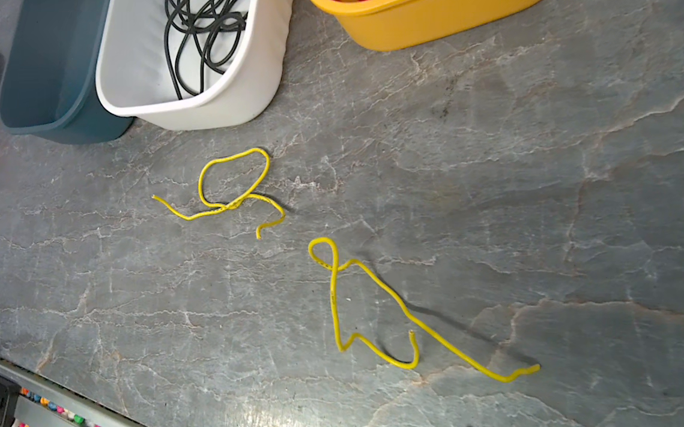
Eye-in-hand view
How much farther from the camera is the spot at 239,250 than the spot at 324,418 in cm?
4.9 cm.

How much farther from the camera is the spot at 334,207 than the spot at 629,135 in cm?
4.9 cm.

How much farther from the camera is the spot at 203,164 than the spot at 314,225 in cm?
5.1 cm.

